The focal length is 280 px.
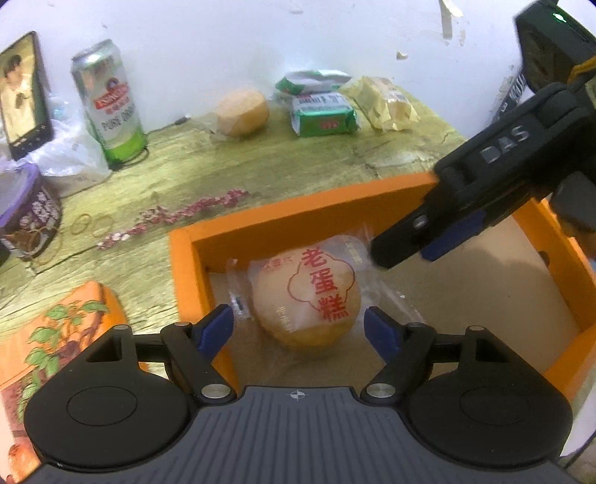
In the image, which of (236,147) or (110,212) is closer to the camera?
(110,212)

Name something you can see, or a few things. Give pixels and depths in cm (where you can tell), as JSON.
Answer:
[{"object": "purple jar", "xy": [26, 220]}, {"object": "pink bead string", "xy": [176, 215]}, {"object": "green beer can", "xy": [112, 108], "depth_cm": 24.3}, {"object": "green packet", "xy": [322, 119], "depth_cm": 32.4}, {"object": "orange printed box", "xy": [56, 335]}, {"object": "yellow cracker pack", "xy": [384, 104], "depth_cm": 33.1}]

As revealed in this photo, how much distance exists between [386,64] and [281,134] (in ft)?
0.894

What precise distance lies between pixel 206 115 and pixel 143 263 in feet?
0.836

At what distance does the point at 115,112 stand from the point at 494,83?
87.9 cm

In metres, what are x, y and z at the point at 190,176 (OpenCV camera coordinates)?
(-0.123, -0.078, 0.295)

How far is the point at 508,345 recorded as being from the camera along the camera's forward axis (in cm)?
19.2

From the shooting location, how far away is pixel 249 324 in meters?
0.201

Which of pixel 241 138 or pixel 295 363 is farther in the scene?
pixel 241 138

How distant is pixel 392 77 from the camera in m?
0.448

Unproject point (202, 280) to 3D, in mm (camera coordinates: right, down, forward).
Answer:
(-67, 25, 185)

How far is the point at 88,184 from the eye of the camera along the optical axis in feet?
0.923

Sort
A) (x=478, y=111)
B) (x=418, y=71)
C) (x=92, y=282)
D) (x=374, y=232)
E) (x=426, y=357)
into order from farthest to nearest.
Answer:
(x=478, y=111)
(x=418, y=71)
(x=374, y=232)
(x=92, y=282)
(x=426, y=357)

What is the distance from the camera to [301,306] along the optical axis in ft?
0.518

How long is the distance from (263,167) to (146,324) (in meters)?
0.205

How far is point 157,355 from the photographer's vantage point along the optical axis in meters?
0.088

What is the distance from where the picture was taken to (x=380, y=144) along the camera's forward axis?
34.1 cm

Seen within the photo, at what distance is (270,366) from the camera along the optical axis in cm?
18.5
